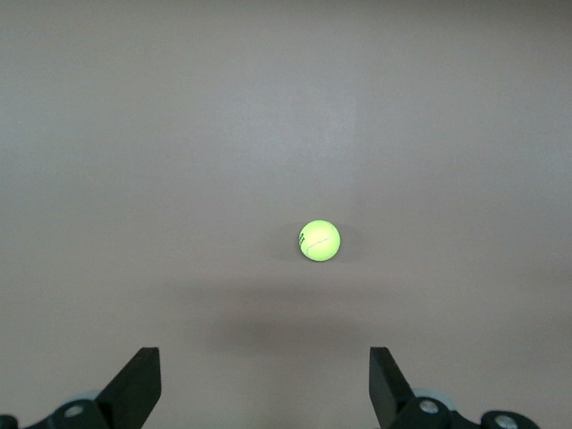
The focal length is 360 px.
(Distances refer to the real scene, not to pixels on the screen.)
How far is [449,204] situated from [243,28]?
448mm

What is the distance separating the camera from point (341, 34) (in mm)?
578

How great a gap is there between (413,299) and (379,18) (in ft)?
1.54

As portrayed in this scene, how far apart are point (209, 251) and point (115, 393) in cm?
50.8

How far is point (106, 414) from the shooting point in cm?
11.1

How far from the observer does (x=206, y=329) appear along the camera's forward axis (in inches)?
24.73

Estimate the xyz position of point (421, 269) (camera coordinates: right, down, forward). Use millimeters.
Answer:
(234, 95, 609)

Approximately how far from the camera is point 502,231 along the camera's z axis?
600 millimetres

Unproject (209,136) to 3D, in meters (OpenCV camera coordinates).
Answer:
(-0.128, -0.131, 0.598)

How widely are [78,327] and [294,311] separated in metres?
0.39

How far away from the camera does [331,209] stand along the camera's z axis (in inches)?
23.89

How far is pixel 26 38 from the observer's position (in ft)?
1.94

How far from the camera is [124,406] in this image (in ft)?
0.39

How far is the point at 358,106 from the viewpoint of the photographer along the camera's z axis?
58.8cm

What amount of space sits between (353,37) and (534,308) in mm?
556

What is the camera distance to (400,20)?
575mm

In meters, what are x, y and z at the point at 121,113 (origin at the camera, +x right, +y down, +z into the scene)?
(-0.276, -0.169, 0.598)

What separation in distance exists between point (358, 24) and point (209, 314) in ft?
1.80
